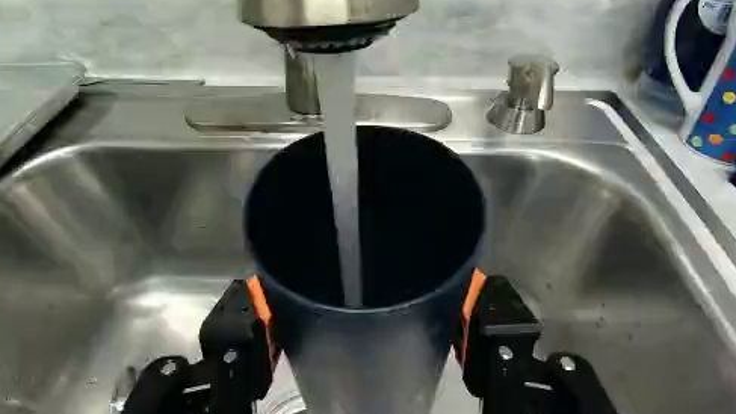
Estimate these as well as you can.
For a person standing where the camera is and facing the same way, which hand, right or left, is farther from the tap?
left
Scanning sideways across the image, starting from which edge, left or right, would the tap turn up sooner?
right
